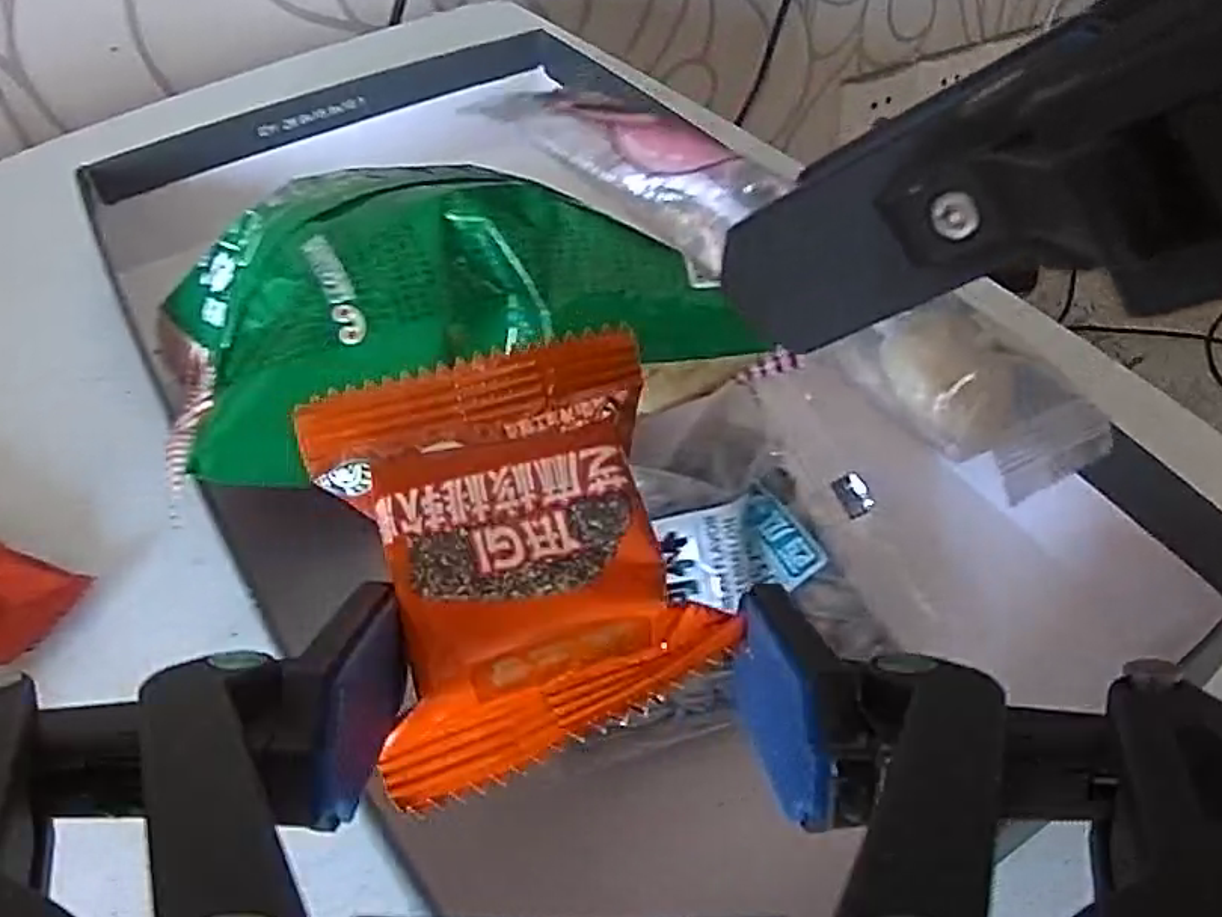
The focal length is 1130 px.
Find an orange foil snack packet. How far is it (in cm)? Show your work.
Pixel: (539, 616)
Endpoints: (476, 360), (571, 738)
Size in pixels = √((571 − 476)² + (738 − 360)²) = 390 px
Real size ≈ 5.3 cm
Depth = focal length × real size ÷ size in pixels = 1130 × 5.3 ÷ 390 = 15.4 cm
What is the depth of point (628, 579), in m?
0.144
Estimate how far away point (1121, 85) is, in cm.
6.7
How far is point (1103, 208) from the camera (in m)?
0.071
